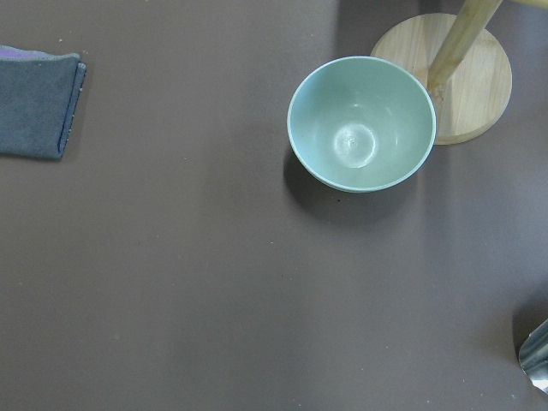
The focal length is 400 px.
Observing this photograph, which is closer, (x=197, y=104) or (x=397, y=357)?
(x=397, y=357)

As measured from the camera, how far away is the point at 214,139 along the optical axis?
43.0 cm

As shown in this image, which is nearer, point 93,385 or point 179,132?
point 93,385

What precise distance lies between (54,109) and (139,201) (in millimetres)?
149

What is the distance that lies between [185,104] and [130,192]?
0.11 metres

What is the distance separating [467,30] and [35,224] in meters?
0.46

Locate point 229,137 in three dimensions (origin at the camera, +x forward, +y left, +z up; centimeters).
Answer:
(42.9, 4.9, 7.2)

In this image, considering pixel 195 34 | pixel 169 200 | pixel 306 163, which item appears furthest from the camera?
pixel 195 34

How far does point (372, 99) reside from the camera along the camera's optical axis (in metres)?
0.40

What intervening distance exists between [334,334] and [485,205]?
19.6 cm

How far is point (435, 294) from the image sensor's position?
37.6 cm

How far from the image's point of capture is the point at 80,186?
0.43m

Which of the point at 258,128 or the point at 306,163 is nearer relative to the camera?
the point at 306,163

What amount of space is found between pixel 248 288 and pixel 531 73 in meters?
0.38

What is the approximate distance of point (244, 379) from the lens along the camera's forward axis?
37.1 centimetres

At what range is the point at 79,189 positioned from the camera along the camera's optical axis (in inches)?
16.84

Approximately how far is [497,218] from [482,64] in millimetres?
164

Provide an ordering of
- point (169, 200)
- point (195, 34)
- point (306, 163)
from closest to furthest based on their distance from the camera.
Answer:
1. point (306, 163)
2. point (169, 200)
3. point (195, 34)

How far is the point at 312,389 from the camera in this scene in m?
0.36

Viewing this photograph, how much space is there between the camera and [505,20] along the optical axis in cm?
43.9

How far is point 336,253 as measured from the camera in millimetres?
392

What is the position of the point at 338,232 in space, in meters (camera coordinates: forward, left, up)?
(0.397, -0.064, -0.028)

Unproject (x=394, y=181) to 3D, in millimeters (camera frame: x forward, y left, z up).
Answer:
(347, -104, 20)
